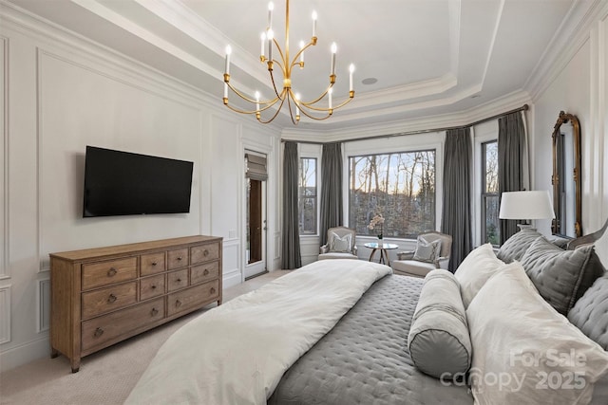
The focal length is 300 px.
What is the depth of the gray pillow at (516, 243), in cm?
226.2
